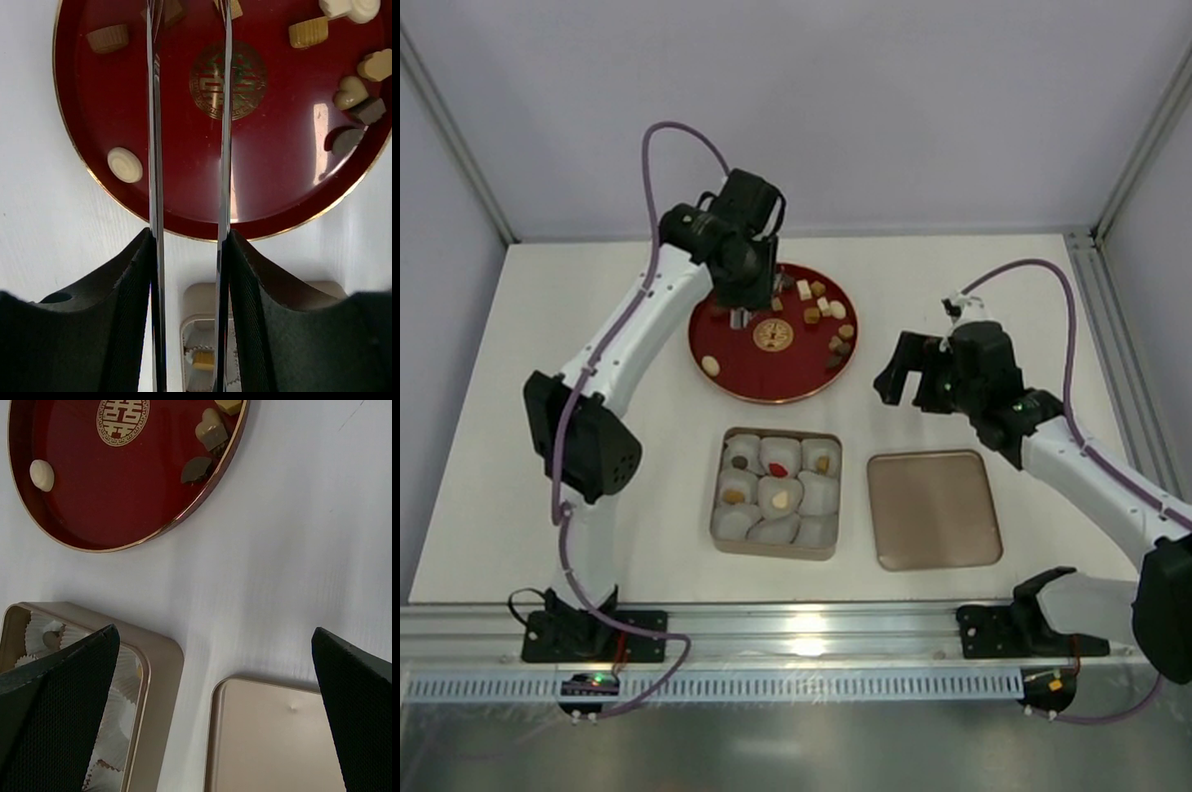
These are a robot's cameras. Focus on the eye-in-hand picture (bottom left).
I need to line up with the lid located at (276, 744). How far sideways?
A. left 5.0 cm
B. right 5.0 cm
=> B
